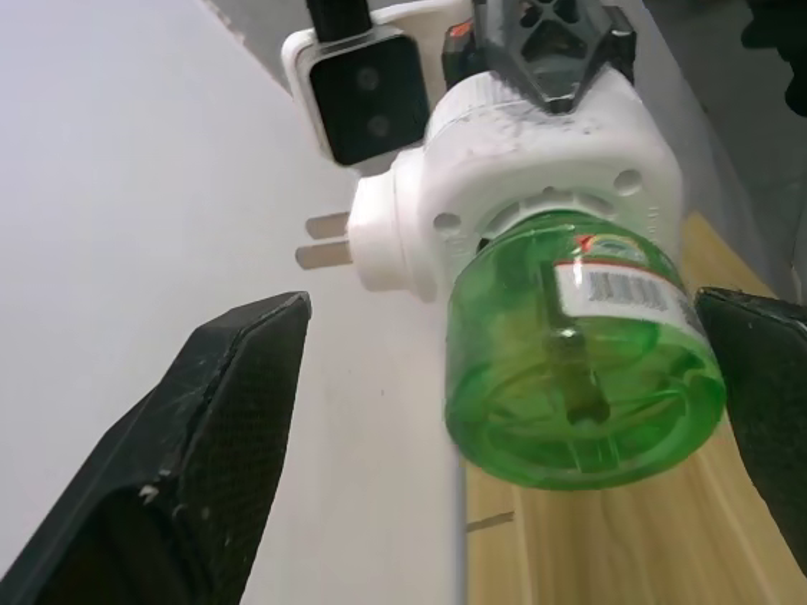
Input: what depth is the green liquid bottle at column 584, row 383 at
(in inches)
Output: Around 3.3 in.
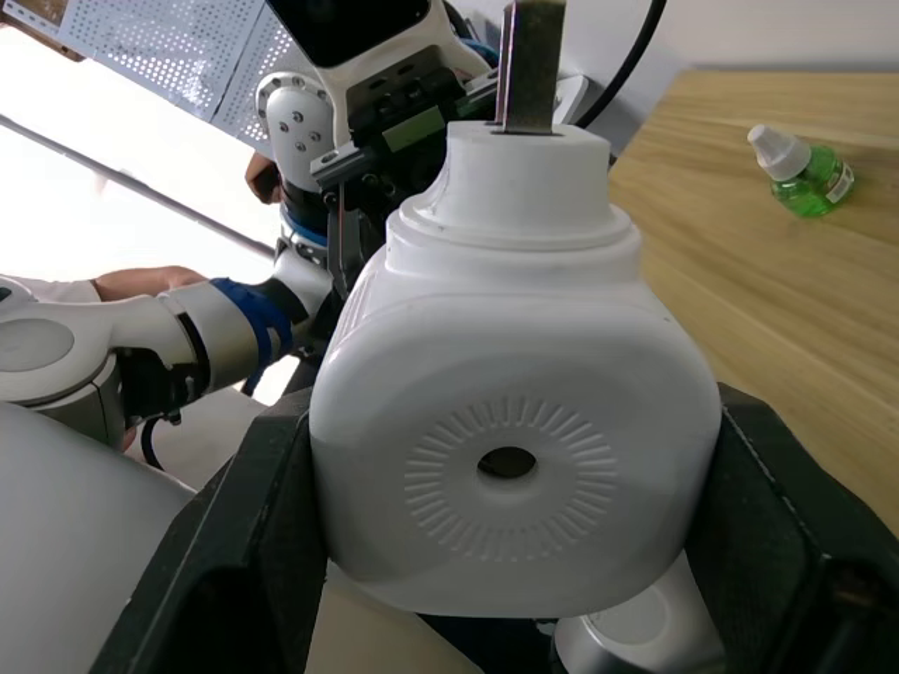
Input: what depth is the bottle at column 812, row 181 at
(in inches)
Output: Around 15.1 in.
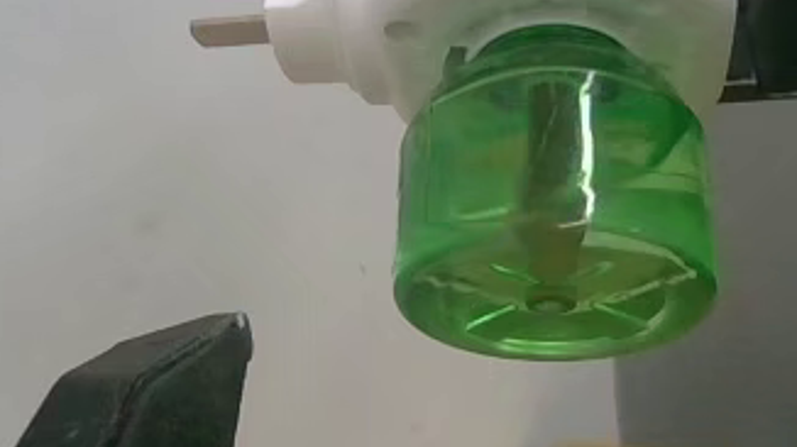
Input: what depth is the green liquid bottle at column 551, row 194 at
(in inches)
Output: Around 4.0 in.
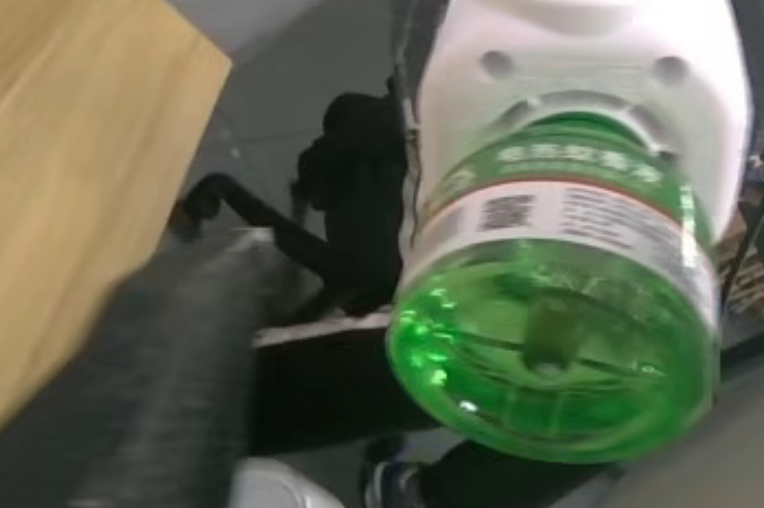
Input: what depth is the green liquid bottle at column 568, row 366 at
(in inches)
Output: Around 4.1 in.
